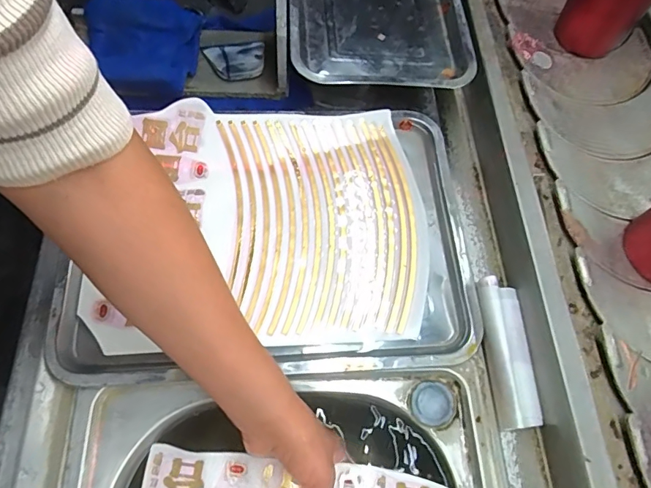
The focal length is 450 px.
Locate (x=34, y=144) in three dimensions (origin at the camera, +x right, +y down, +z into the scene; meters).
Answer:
(-0.147, -0.051, 0.229)

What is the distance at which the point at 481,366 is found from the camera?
418 millimetres

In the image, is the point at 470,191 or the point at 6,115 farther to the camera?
the point at 470,191

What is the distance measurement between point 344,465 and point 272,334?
128 millimetres

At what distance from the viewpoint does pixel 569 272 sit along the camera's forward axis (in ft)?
1.454

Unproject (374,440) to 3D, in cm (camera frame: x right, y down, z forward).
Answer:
(4.3, 17.3, 39.8)

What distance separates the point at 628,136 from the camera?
0.514 m

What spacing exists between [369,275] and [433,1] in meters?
0.363

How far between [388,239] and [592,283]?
195 millimetres

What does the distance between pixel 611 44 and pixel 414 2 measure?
0.241 m

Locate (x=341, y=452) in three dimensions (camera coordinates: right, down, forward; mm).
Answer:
(14, 182, 395)

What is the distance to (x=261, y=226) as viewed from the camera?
1.495 ft

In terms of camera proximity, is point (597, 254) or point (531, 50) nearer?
point (597, 254)

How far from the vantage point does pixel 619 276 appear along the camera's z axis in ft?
1.434

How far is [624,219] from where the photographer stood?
46.5 cm

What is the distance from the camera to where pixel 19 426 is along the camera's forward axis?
36.7cm

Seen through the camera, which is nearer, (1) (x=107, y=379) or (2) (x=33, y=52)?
(2) (x=33, y=52)

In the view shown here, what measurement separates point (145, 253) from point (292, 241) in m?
0.193

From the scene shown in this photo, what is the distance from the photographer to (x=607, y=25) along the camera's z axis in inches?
20.55

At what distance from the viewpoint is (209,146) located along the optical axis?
0.485 meters

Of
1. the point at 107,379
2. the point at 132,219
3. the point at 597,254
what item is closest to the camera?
the point at 132,219

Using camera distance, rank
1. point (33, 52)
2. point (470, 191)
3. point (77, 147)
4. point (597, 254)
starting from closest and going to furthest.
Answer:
1. point (33, 52)
2. point (77, 147)
3. point (597, 254)
4. point (470, 191)

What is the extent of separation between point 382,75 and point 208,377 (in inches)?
13.86
